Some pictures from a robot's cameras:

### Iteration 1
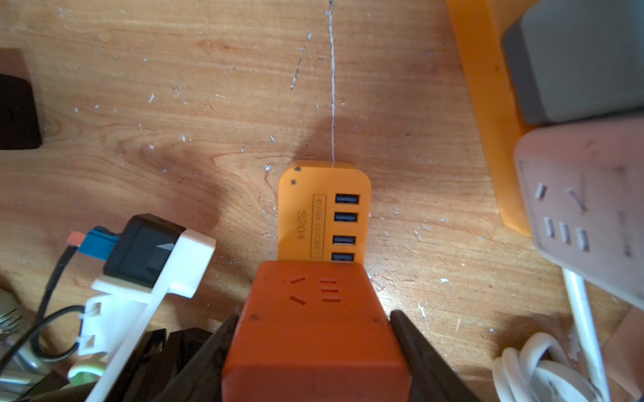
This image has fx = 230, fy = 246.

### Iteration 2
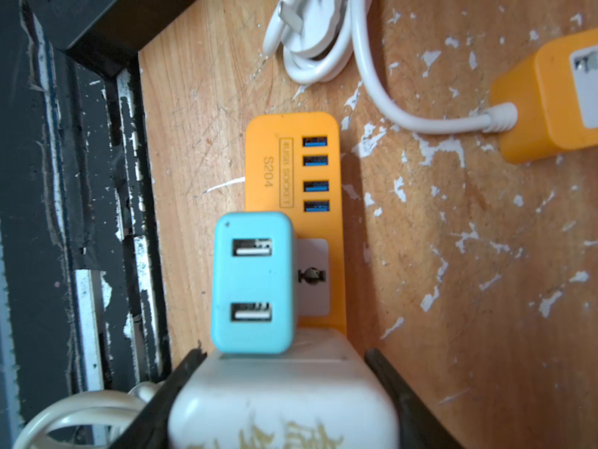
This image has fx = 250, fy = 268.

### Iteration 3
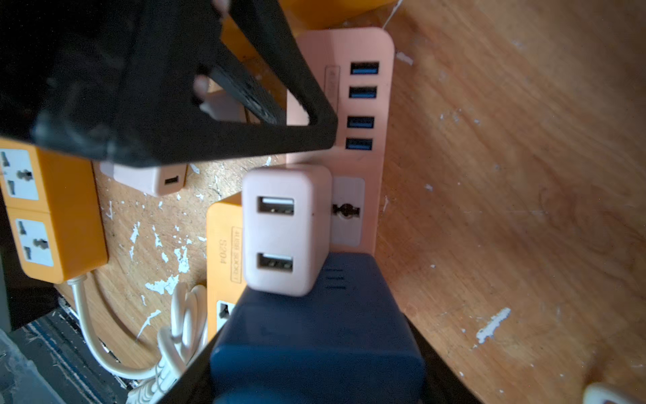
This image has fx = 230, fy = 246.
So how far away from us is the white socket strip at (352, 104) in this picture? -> The depth is 10.7 cm.
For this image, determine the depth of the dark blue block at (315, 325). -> Approximately 6.6 cm.
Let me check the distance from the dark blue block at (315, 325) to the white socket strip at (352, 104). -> Somewhere around 8.8 cm.
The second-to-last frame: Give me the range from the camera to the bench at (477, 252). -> Somewhere near 15.7 cm.
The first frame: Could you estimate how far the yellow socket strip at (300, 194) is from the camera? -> That's 11.1 cm.
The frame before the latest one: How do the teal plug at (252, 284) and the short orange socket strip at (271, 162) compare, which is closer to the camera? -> Looks like the teal plug.
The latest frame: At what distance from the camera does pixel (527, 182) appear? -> 12.2 cm.
